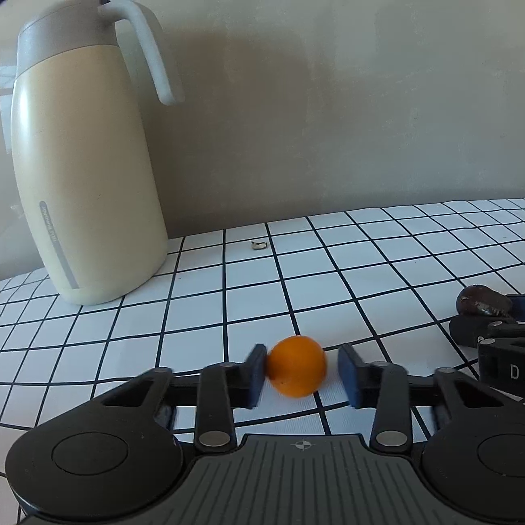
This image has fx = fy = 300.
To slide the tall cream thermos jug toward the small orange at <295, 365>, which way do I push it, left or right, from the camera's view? right
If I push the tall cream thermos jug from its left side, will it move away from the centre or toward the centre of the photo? toward the centre
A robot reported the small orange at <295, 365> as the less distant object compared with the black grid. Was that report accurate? yes
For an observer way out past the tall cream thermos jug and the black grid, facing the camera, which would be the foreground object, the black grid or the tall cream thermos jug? the black grid
